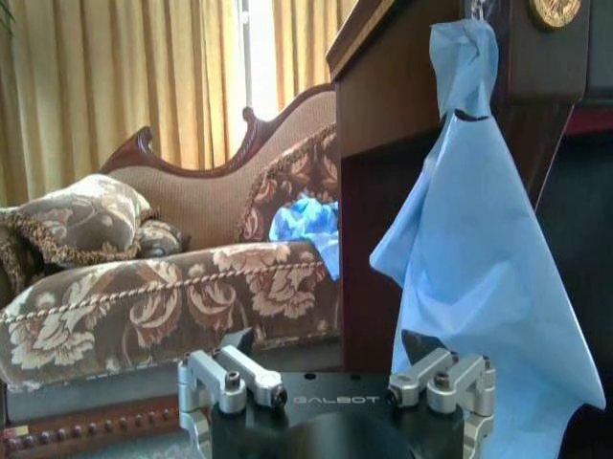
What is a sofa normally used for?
It is normally used for people to sit or lounge on.
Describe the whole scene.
An ornate sofa with carved wooden trim and patterned cushions stands in front of golden curtains. On the right, a light blue sheet-like item hangs beside dark wooden furniture, and another blue item lies on the sofa. A two-fingered gripper is visible at the bottom.
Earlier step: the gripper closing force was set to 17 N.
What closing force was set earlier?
The gripper closing force was set to 17 N.
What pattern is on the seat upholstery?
Large pale flowers and leaves on brown
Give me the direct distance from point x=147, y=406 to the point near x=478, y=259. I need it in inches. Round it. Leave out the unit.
39
